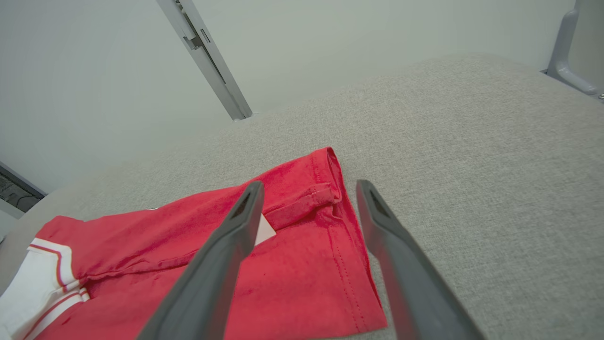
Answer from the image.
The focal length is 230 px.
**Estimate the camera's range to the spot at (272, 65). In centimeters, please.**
67.3 cm.

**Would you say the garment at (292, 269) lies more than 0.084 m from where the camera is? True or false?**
True.

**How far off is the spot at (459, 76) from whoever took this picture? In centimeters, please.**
30.9 cm.

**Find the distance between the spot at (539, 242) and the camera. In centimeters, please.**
14.5 cm.

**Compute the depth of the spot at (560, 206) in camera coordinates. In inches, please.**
6.1 in.

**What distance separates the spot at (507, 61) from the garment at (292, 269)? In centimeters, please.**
39.1 cm.

